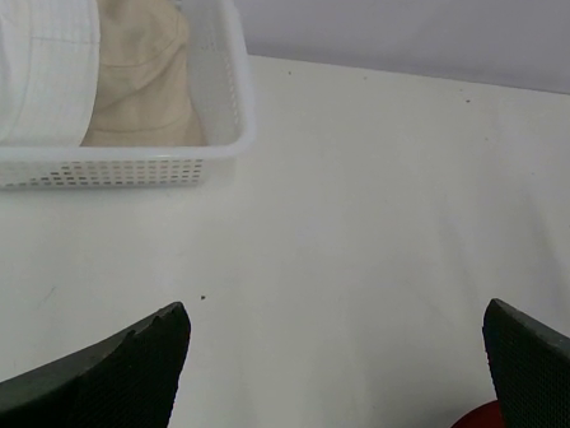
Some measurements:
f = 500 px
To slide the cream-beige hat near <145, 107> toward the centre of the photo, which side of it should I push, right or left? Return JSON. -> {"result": "left"}
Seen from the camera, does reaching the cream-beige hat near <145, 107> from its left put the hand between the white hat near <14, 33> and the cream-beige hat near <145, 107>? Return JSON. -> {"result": "yes"}
